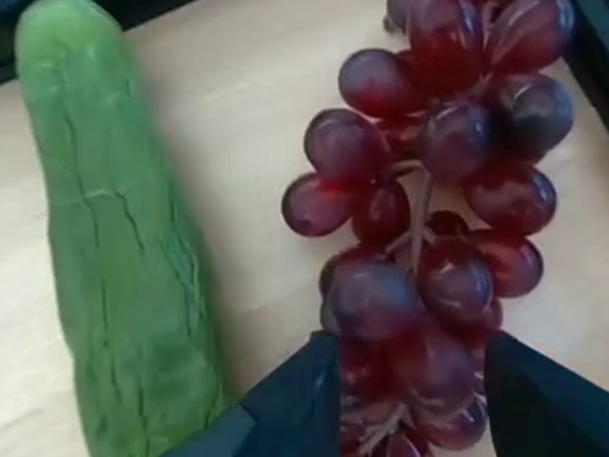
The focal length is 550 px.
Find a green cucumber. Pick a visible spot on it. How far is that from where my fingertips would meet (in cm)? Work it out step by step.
Where the fingertips would meet: at (418, 355), depth ≈ 10.9 cm
Green cucumber: at (123, 236), depth ≈ 13.5 cm
Ahead = object depth - fingertip depth = 13.5 - 10.9 = 2.6 cm
Right of the fingertips ≈ -7.1 cm
Down from the fingertips ≈ -2.5 cm
Distance = √(ahead² + right² + down²) = √(2.6² + (-7.1)² + (-2.5)²) = 8.0 cm
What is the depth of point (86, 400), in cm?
13.2
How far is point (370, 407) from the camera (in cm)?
12.5
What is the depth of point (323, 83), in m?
0.167
